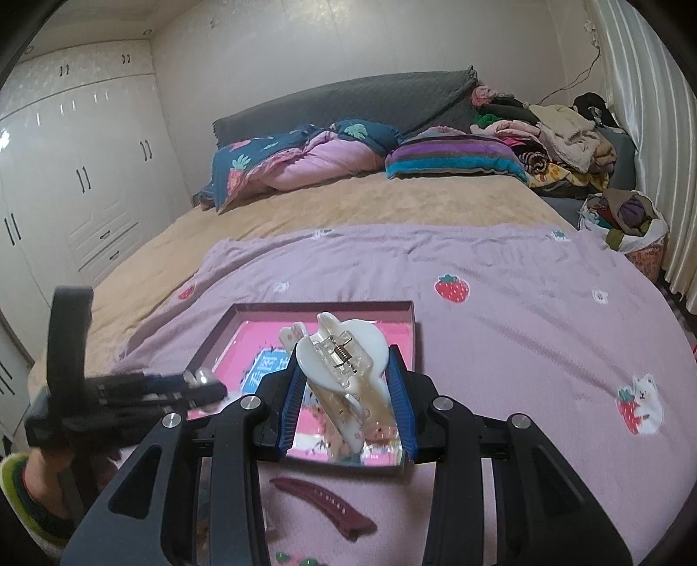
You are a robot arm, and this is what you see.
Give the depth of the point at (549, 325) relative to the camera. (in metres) 0.294m
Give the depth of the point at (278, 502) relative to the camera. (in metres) 0.196m
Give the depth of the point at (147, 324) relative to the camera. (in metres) 0.451m
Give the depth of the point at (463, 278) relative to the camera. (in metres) 0.426m
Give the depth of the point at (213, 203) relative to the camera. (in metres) 1.424m
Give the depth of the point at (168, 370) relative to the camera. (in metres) 0.372m
